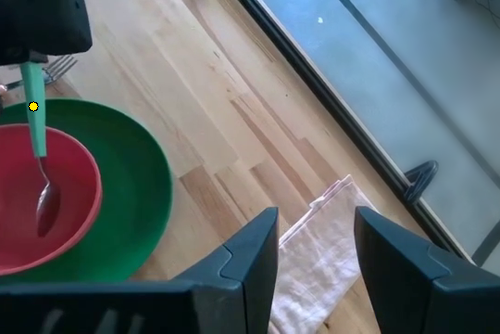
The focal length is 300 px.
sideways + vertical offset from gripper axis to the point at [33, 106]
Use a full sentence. To face the point at [33, 106] head-on, the hand should translate 27 centimetres left and 1 centimetre up.
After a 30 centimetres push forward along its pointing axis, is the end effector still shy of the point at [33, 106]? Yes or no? no
